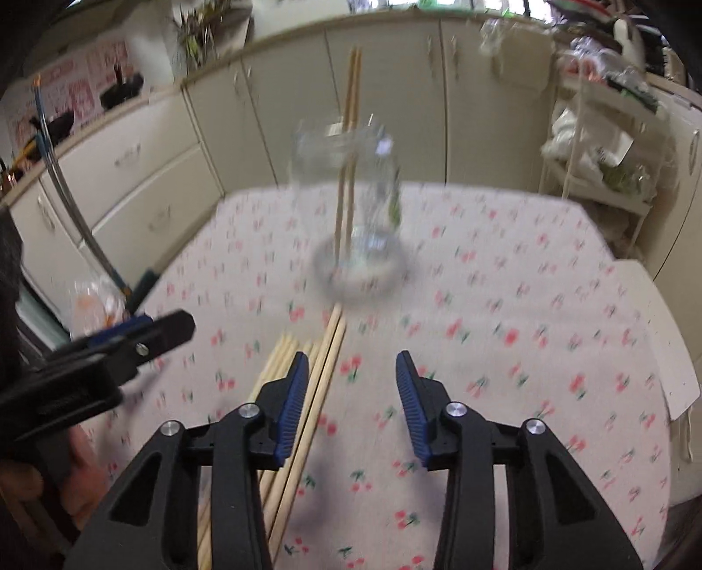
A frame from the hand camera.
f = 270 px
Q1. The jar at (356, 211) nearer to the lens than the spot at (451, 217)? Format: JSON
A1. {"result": true}

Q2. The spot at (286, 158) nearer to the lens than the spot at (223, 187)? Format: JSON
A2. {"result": true}

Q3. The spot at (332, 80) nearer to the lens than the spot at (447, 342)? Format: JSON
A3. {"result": false}

